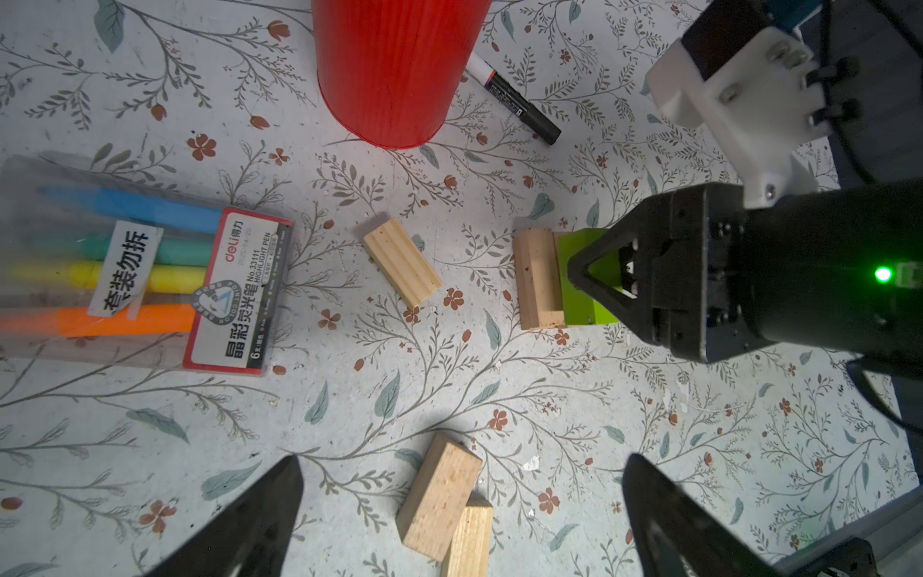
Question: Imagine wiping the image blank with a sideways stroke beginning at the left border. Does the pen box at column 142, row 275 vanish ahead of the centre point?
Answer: yes

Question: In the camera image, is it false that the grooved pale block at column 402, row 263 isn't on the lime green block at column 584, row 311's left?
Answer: yes

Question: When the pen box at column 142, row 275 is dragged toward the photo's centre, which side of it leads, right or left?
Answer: right

